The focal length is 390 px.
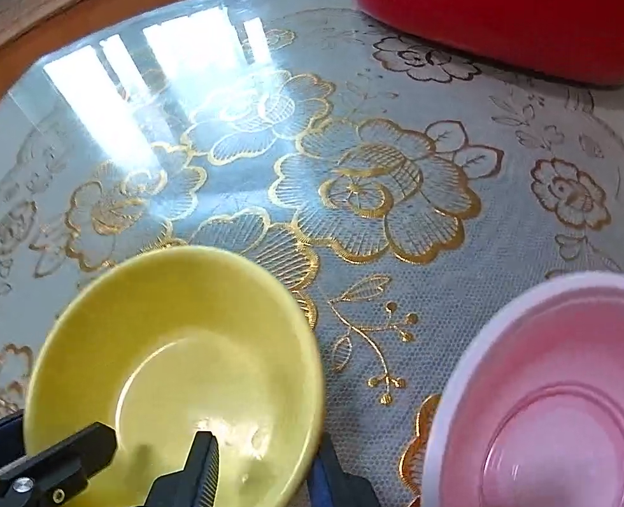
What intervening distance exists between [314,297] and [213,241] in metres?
0.067

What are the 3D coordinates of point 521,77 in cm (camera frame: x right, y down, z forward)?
(17.9, -15.9, 27.6)

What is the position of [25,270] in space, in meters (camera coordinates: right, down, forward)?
(-0.203, 0.002, 0.228)

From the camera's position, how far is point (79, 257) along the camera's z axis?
8.76 inches

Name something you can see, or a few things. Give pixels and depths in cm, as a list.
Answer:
- pink bowl (588, 441): 12.5 cm

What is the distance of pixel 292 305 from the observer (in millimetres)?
129

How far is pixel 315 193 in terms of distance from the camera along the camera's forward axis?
219mm

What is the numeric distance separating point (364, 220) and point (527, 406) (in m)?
0.120

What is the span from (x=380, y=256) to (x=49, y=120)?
406 millimetres

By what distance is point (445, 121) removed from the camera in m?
0.245

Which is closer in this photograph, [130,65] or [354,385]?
[354,385]

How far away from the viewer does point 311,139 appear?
24.7cm

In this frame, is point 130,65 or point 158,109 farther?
point 130,65

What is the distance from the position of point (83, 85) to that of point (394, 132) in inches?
15.09

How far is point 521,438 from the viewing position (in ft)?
0.430

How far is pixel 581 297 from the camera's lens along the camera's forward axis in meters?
0.112

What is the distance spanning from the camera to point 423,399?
148 millimetres

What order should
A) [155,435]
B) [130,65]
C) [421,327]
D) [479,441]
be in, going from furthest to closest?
1. [130,65]
2. [421,327]
3. [155,435]
4. [479,441]
